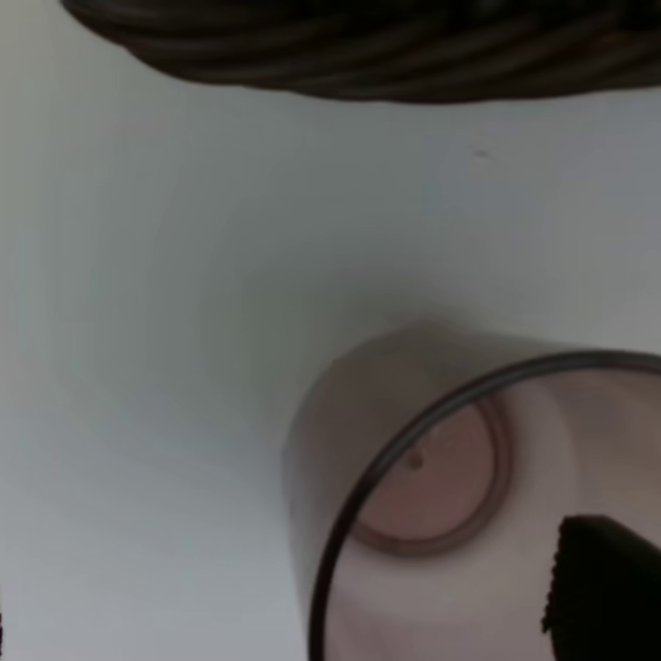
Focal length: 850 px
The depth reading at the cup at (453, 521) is 20.2 centimetres.
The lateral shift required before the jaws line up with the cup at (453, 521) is 4.5 centimetres right.
